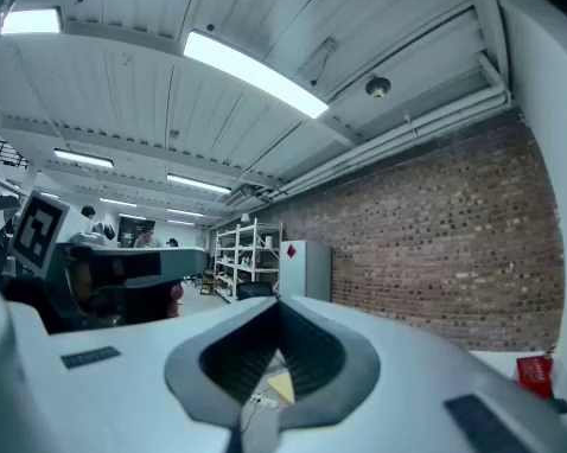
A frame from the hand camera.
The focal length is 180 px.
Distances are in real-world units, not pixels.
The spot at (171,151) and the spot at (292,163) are 200 centimetres apart.
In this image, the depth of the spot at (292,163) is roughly 288 centimetres.
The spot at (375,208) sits 206 centimetres from the camera.
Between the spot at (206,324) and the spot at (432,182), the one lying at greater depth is the spot at (432,182).
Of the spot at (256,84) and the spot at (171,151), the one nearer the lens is the spot at (256,84).
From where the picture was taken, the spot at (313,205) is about 297 centimetres away.
